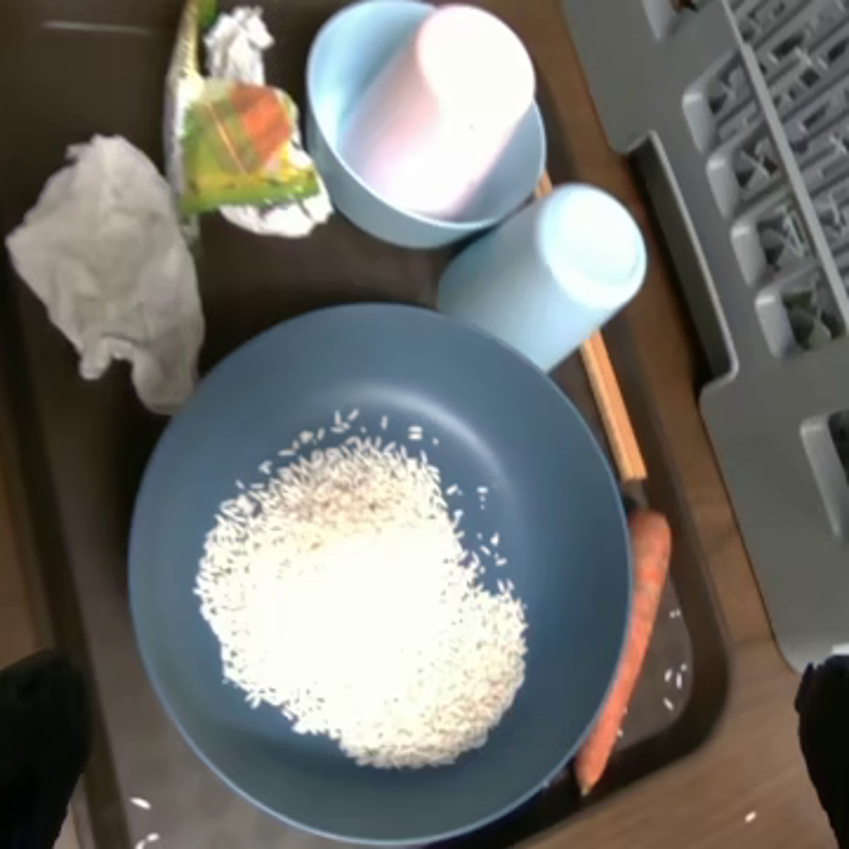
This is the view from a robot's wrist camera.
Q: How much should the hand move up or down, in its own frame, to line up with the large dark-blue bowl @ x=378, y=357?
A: Down by 4.5 centimeters
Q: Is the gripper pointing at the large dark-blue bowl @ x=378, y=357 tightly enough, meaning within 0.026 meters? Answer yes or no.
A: No
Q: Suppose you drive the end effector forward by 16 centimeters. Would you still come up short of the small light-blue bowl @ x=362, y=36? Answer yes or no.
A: Yes
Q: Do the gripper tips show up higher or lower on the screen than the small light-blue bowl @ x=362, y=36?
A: Lower
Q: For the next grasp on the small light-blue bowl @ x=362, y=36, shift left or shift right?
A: Left
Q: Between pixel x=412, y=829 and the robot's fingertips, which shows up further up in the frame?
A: The robot's fingertips
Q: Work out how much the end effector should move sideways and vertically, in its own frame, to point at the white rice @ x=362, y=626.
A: Left by 3.3 centimeters, then down by 14.1 centimeters
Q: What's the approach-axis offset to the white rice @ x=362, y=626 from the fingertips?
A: Approximately 17.7 centimeters
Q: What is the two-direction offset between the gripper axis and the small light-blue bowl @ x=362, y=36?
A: Left by 3.8 centimeters, then up by 7.9 centimeters
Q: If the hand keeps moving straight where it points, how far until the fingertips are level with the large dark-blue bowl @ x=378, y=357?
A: Approximately 23.6 centimeters
